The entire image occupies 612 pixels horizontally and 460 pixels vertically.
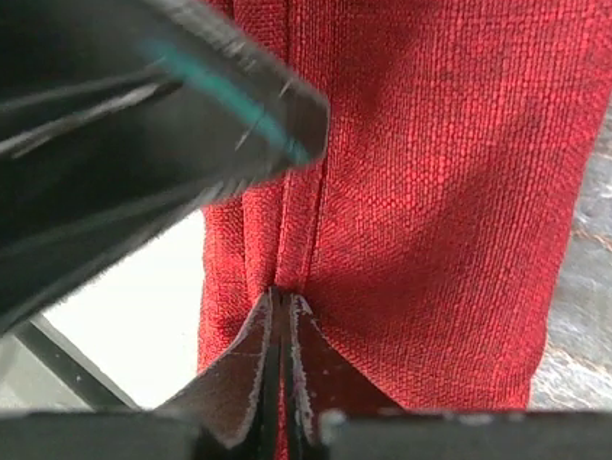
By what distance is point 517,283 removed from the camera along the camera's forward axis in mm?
124

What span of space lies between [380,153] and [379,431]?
0.316 feet

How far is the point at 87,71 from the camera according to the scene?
0.219ft

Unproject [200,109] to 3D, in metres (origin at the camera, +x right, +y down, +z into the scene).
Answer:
(-0.015, -0.017, 0.080)

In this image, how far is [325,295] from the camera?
14.5 centimetres

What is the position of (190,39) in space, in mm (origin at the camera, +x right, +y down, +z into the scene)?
(-15, -25, 73)

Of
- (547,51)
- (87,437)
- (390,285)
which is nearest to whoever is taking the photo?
(87,437)

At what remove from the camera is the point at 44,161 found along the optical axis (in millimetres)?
68

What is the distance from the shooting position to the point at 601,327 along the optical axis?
129 millimetres

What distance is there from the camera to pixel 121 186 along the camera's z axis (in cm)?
7.8

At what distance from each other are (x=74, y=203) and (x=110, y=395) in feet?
0.545

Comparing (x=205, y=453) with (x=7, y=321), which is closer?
(x=205, y=453)

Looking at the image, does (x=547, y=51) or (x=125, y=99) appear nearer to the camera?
(x=125, y=99)

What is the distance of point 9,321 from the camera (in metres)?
0.072

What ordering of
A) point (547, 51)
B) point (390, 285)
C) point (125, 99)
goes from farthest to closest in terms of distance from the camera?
point (390, 285), point (547, 51), point (125, 99)

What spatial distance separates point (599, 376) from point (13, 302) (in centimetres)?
12.6

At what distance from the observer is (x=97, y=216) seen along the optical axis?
0.078 metres

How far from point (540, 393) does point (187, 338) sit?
0.107 m

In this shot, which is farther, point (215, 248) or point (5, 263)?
point (215, 248)

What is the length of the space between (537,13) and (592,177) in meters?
0.036

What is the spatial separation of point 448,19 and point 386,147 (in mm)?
29

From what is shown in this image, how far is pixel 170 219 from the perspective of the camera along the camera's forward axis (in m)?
0.087

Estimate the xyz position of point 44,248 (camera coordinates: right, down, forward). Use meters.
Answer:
(-0.035, 0.003, 0.075)
